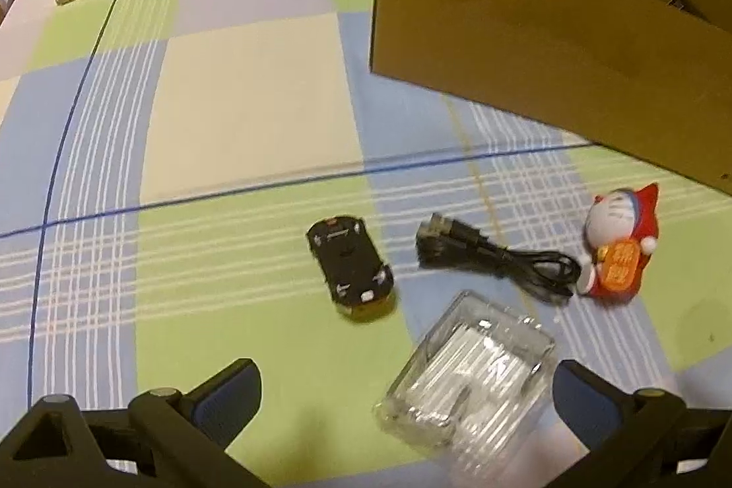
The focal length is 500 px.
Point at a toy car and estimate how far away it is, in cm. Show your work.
Position in the image: (350, 267)
Opposite edges: (324, 279), (380, 255)
Size in pixels = √((380 - 324)² + (279 - 255)²) = 61 px
True size ≈ 3.2 cm
Depth = focal length · true size / size in pixels = 500 · 3.2 / 61 = 26.2 cm
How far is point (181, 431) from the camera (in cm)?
7.7
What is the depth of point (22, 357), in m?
0.222
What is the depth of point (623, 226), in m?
0.266
